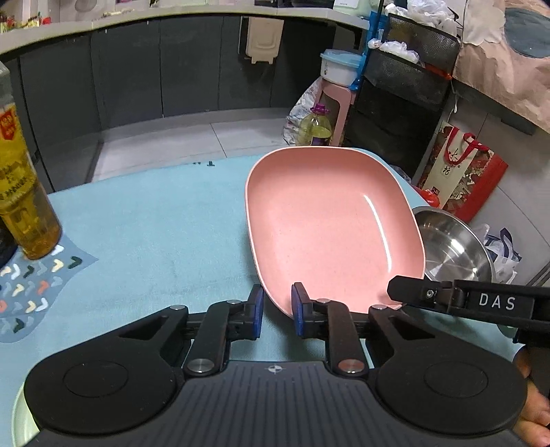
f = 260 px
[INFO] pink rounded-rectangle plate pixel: [327, 220]
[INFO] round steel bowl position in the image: [450, 244]
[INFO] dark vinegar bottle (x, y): Not in frame
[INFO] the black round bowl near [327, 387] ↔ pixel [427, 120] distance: Not visible
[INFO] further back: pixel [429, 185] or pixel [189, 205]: Pixel [429, 185]
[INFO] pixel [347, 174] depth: 0.220 metres
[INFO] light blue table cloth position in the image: [155, 234]
